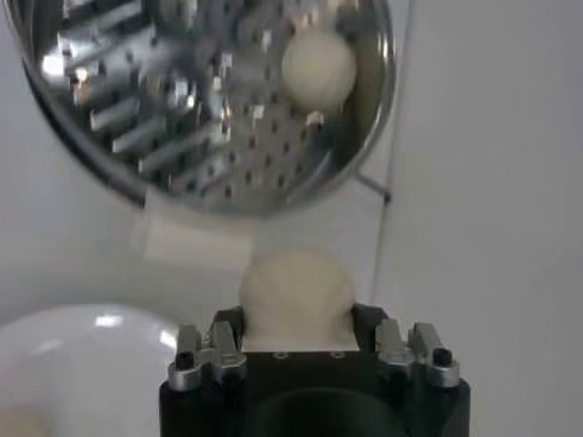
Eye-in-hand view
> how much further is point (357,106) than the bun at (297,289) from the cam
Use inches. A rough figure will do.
Measured from the camera, point (357,106) sits behind the bun at (297,289) by 6in.
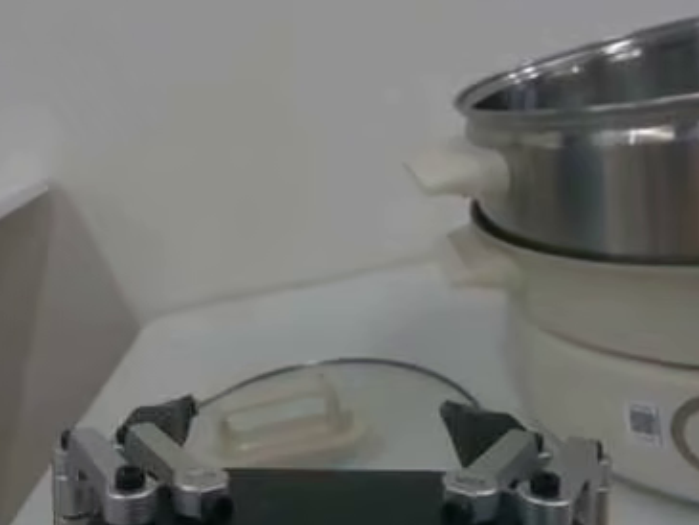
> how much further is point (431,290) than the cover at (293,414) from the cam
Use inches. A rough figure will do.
Measured from the camera, point (431,290) sits behind the cover at (293,414) by 8in.
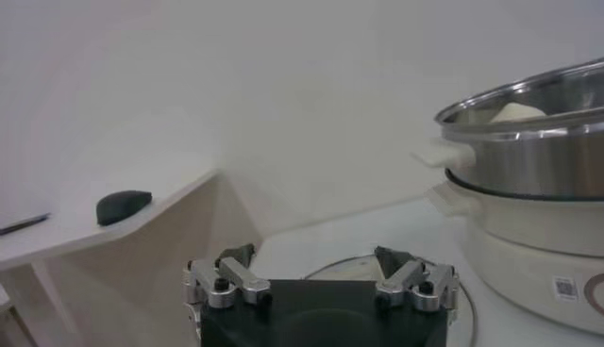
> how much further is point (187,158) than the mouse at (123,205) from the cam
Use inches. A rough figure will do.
Measured from the camera, point (187,158) sits behind the mouse at (123,205) by 10in.
